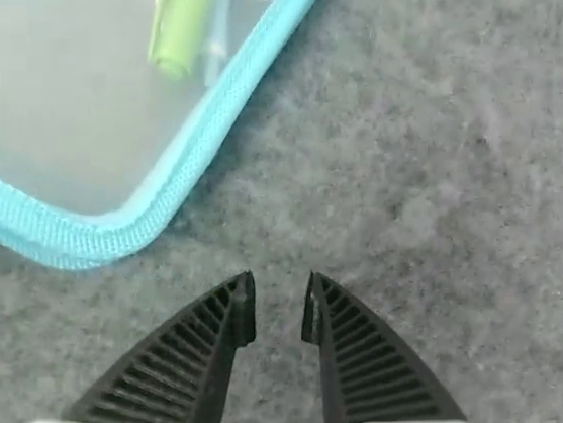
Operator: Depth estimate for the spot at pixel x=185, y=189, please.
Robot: 0.146 m.
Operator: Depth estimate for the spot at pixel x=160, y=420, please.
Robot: 0.081 m.
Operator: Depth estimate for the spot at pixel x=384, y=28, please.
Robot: 0.184 m.
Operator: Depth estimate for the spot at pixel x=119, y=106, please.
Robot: 0.156 m.
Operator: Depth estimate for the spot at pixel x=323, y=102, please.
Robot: 0.172 m.
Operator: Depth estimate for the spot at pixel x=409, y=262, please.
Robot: 0.163 m.
